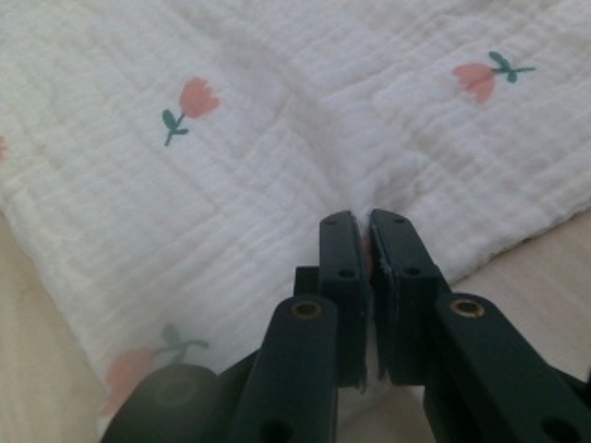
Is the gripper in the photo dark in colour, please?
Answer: Yes, the gripper is black or very dark.
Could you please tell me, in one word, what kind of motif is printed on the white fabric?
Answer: Flowers
Depth-wise, which is further back, the point at (x=386, y=135) or the point at (x=394, y=288)?
Answer: the point at (x=386, y=135)
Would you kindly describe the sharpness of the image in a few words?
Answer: Slightly soft and grainy
what's the real distance the cloth @ (x=259, y=139) to the point at (x=314, y=181)
Answer: 2.5 cm
